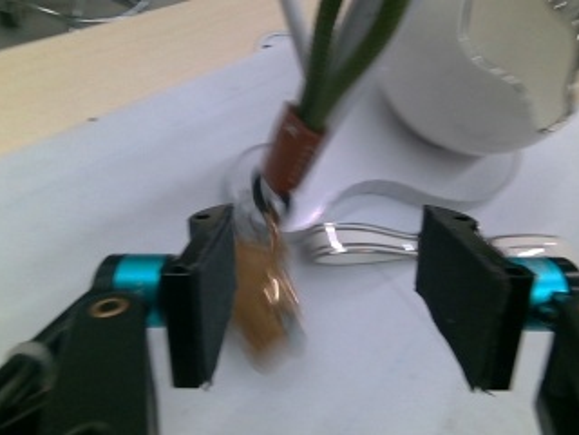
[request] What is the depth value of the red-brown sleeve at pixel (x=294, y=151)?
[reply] Approximately 5.3in
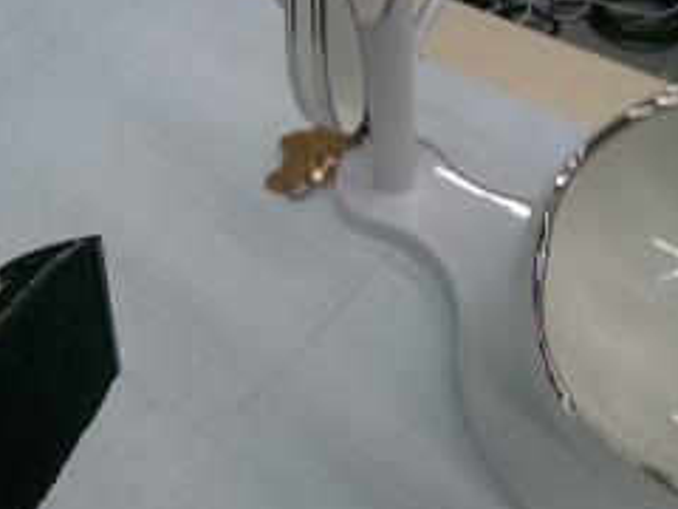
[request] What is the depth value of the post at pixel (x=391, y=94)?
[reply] Approximately 9.7in
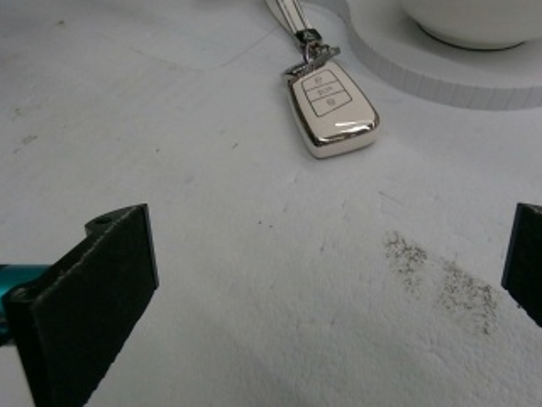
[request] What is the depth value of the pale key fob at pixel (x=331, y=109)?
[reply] Approximately 7.7in
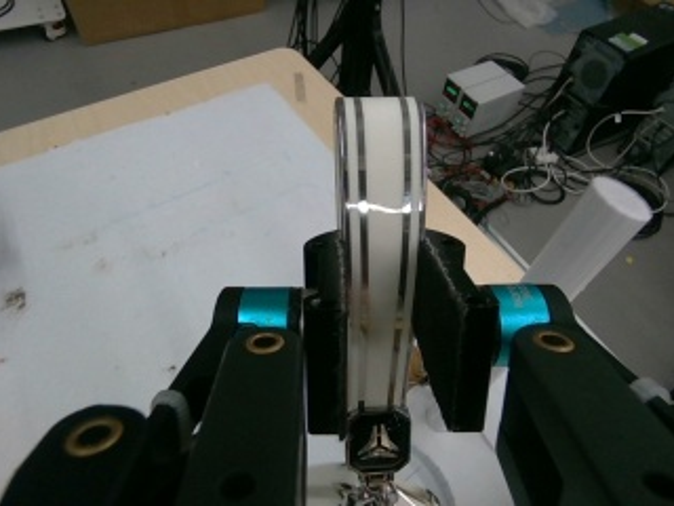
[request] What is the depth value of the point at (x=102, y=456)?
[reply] Approximately 1.9in
